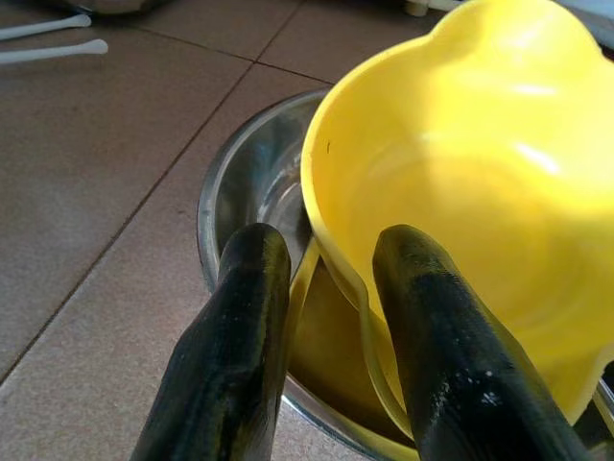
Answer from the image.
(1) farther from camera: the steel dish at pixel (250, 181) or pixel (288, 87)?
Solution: pixel (288, 87)
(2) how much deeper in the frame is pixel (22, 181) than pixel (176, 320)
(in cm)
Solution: 3cm
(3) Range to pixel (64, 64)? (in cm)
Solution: 22cm
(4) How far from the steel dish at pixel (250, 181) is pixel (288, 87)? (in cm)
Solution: 9cm
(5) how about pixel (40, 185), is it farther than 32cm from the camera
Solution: no
